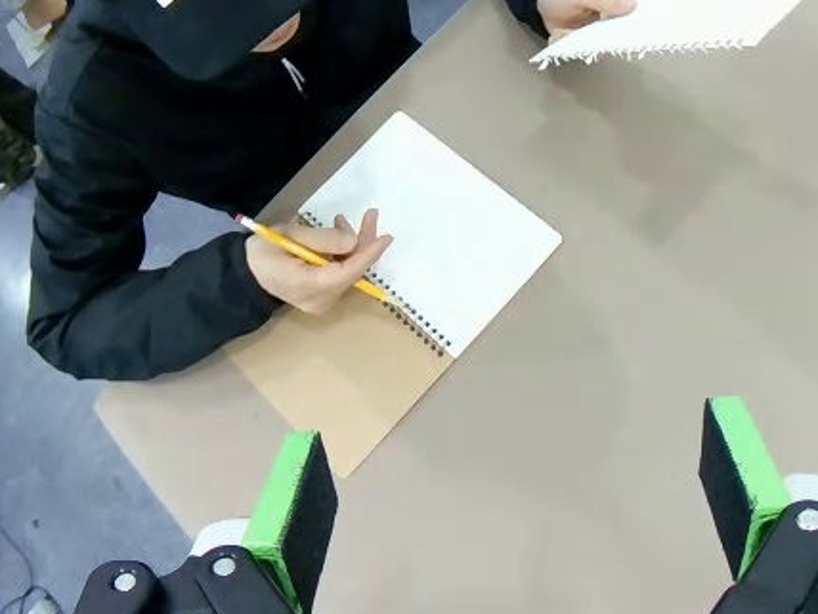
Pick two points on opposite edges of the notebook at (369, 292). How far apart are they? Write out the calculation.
Real size ≈ 27.8 cm
Edge pixels: (270, 400), (480, 173)
Apparent size = √((480 - 270)² + (400 - 173)²) = 309 px
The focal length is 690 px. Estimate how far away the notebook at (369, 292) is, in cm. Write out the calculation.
Depth = focal length × real size / apparent size = 690 × 27.8 / 309 = 62.1 cm
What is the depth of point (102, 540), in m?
1.406
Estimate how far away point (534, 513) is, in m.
0.514
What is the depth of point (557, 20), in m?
0.571
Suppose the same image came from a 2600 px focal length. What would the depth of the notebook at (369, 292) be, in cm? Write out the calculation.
Depth = focal length × real size / apparent size = 2600 × 27.8 / 309 = 233.9 cm
